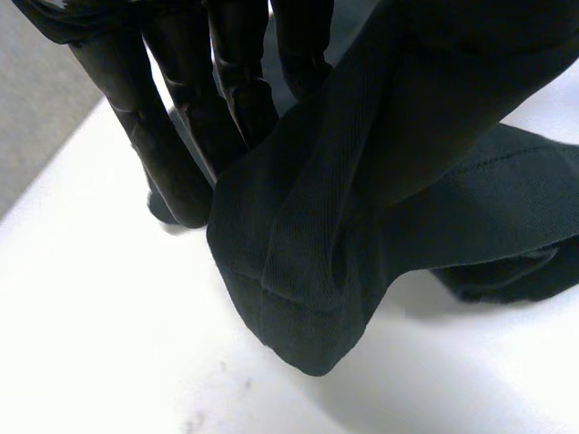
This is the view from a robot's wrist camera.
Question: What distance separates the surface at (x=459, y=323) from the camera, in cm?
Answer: about 19.3 cm

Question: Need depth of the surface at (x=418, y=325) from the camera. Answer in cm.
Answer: about 20.0 cm

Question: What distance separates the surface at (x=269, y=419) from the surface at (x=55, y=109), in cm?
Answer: about 64.5 cm

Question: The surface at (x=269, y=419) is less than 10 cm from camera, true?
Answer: nope

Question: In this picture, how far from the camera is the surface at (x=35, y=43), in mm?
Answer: about 575 mm

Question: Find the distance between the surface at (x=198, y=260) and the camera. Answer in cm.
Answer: about 30.7 cm

